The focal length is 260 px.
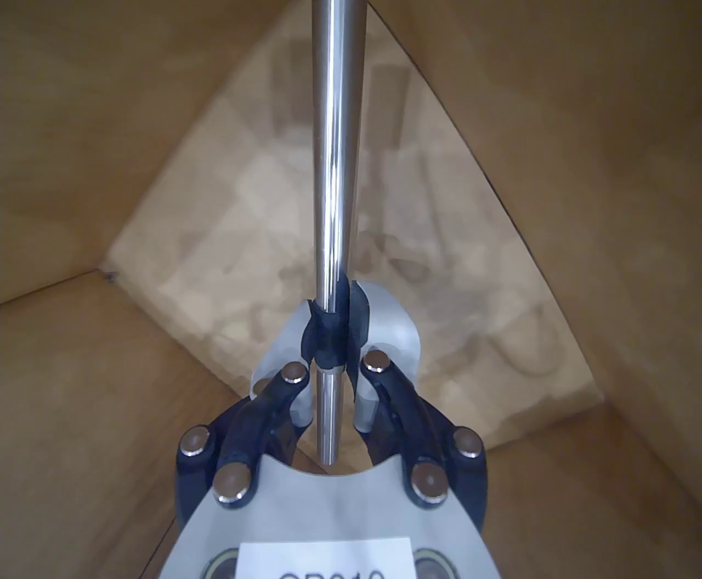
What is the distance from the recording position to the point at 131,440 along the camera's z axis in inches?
5.34

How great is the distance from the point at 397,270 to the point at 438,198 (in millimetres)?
44

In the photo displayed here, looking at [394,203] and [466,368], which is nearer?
[394,203]

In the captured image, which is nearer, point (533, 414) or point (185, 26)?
point (185, 26)

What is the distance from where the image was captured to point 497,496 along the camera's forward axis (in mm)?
170

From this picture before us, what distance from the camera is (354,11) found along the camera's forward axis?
6.7 cm

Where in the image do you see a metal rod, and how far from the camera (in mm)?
[334, 165], 85 mm

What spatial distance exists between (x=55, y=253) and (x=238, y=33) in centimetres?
13.9

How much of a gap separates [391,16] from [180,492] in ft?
0.57

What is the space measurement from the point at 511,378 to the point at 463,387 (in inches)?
1.24

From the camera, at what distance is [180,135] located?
0.427ft

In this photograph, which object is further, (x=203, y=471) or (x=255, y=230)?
(x=255, y=230)

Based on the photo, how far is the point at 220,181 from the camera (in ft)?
0.47

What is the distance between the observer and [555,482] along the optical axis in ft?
0.50

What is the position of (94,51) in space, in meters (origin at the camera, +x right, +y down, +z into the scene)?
(-0.074, -0.071, 0.069)

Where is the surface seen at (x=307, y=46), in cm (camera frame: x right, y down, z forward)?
(-1.6, -10.9, 11.4)

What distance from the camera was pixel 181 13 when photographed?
79 millimetres

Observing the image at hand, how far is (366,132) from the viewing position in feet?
0.41
